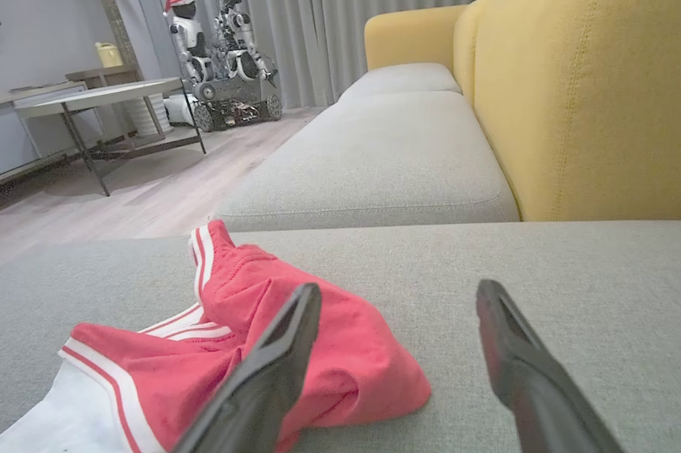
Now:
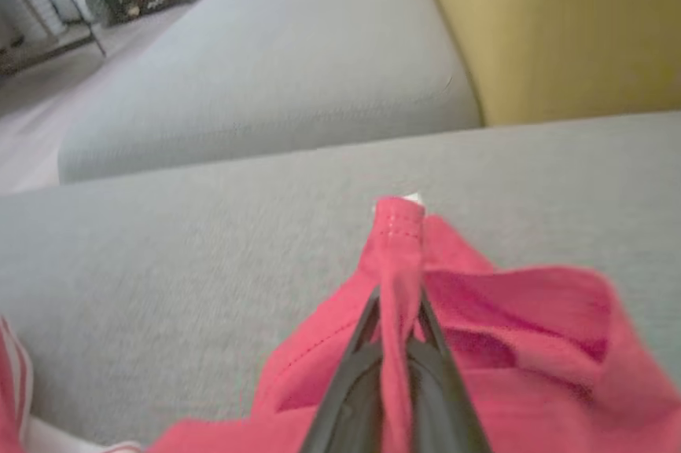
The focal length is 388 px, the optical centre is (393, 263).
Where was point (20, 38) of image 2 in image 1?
[133, 132]
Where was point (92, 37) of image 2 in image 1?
[198, 138]
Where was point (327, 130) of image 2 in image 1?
[411, 217]
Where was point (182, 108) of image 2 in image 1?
[311, 194]
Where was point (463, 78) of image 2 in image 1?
[508, 191]
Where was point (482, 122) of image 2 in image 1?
[520, 219]
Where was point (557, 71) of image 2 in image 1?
[576, 190]
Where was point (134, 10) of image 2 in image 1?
[231, 121]
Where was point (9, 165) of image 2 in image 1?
[120, 227]
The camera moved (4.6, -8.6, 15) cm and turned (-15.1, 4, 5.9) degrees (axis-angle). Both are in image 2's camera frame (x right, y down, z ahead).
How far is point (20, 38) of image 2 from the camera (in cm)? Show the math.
In image 1: (133, 132)
Lens distortion: too large to triangulate
Depth: about 243.3 cm
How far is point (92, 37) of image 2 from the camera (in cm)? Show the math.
In image 1: (198, 138)
Lens distortion: too large to triangulate
Depth: about 192.6 cm
